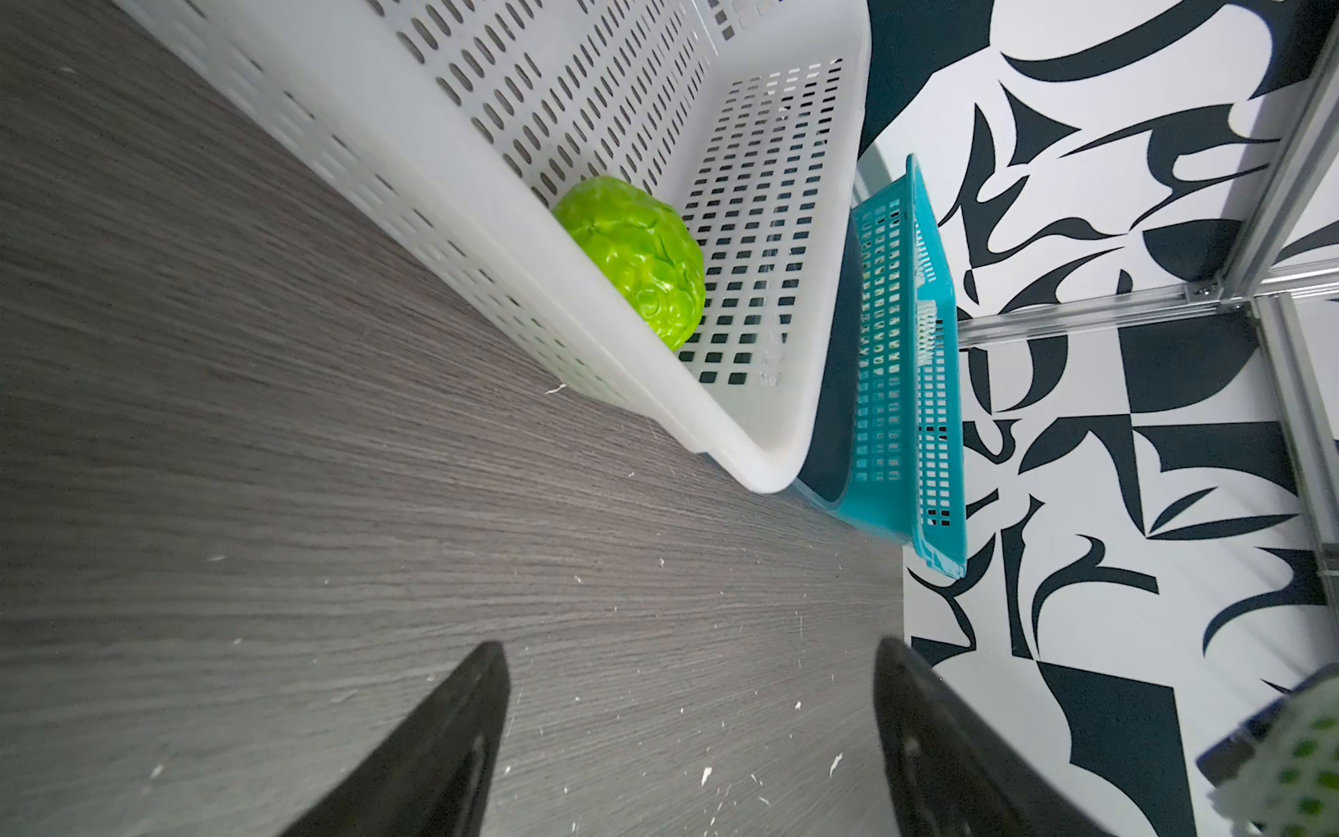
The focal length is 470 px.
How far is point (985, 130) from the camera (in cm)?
49.0
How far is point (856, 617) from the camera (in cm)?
52.6
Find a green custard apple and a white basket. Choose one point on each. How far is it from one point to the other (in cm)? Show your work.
Green custard apple: at (625, 228), depth ≈ 16.9 cm
White basket: at (425, 100), depth ≈ 7.4 cm
Difference in the image plane ≈ 2.5 cm
Depth difference = 16.9 − 7.4 = 9.5 cm
Total distance = √(difference in the image plane² + depth difference²) = √(2.5² + 9.5²) = 9.8 cm
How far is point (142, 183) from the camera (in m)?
0.12
